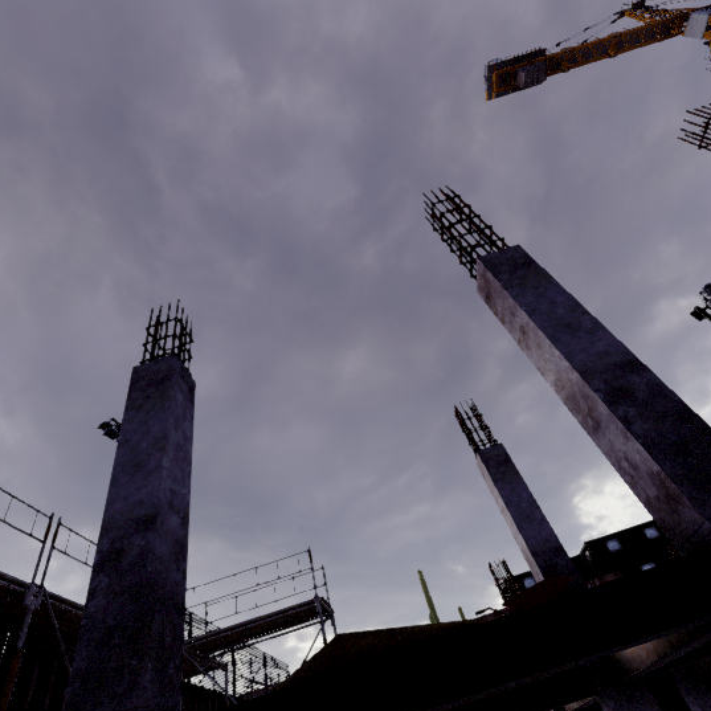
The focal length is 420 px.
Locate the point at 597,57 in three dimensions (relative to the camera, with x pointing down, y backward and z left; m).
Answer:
(-33.20, -49.55, -27.18)

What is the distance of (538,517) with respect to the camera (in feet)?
26.6

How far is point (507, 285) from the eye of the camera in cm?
543

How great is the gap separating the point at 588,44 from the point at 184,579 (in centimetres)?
6274

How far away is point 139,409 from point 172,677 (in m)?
2.93

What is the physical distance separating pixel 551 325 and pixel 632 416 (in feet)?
4.49

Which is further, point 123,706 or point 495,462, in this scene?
point 495,462

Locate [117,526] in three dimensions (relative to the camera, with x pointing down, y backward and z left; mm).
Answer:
(1691, -4081, 2345)

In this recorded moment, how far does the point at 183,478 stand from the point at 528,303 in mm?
4569

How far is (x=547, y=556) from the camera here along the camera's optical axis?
757cm

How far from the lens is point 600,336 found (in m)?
4.53

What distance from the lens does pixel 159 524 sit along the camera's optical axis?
404cm

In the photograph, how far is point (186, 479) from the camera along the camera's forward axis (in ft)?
16.1

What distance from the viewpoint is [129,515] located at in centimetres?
414

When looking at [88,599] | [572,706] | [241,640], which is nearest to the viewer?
[88,599]

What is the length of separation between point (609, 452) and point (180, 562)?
4.41 metres

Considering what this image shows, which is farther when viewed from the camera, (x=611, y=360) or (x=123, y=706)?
(x=611, y=360)

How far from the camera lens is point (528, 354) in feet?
17.2

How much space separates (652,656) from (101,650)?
6.05 metres

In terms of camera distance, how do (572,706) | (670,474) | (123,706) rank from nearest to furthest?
1. (123,706)
2. (670,474)
3. (572,706)

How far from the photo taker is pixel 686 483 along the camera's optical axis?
10.8ft

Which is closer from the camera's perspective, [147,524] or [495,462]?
[147,524]

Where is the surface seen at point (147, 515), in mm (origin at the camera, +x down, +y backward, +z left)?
(1590, -4095, 2049)
